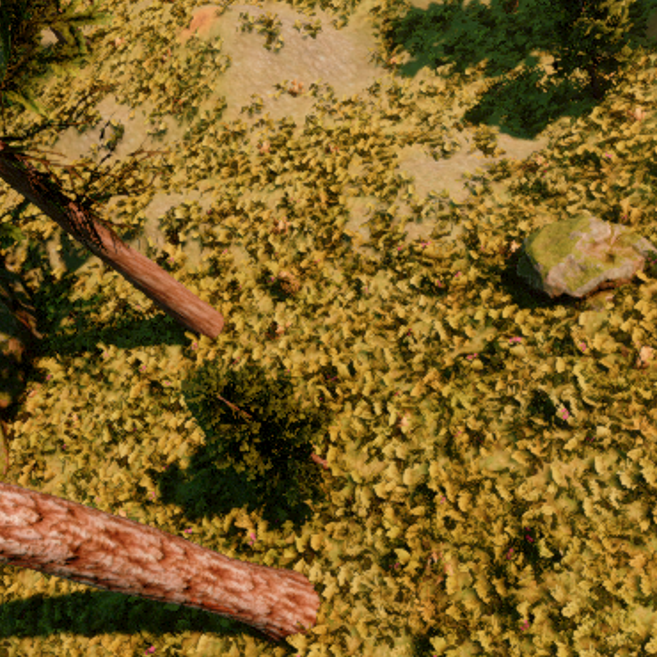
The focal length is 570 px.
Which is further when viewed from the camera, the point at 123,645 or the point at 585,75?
the point at 585,75

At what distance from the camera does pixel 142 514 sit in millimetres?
10614

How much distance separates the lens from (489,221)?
499 inches

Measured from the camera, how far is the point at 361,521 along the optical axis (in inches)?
364

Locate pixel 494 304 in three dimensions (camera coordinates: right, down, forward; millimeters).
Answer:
(3128, -436, 11127)

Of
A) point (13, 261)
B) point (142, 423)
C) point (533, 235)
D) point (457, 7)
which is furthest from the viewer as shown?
point (457, 7)

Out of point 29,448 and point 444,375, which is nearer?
point 444,375

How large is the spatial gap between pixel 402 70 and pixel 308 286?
7871mm

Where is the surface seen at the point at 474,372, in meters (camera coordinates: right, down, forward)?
(2.55, 0.79, 10.24)

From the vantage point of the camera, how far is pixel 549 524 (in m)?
8.27

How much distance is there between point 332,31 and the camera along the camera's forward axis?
17325 millimetres

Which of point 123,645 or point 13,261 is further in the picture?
point 13,261

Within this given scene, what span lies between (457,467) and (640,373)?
3200 millimetres

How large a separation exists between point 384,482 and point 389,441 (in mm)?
783

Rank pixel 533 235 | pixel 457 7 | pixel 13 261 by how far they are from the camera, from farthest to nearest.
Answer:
pixel 457 7, pixel 13 261, pixel 533 235

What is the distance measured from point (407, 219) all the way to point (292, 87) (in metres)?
6.36

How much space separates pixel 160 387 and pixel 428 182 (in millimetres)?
7666

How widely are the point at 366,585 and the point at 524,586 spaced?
2239 millimetres

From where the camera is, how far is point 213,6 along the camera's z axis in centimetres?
1798

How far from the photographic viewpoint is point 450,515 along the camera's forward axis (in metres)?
8.73

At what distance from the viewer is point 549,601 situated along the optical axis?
24.6 feet

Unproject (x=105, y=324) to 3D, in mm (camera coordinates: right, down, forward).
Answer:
(-5427, -92, 13422)

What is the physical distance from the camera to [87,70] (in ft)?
59.8
